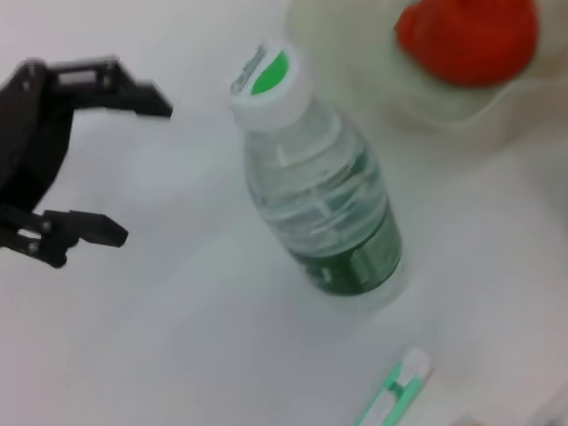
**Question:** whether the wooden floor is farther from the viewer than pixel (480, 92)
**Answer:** This image doesn't seem to have a wooden floor in it.

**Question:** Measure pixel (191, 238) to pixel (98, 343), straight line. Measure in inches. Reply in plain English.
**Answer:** Approximately 3.4 in.

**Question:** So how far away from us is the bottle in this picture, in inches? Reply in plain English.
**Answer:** I'd estimate 9.6 in.

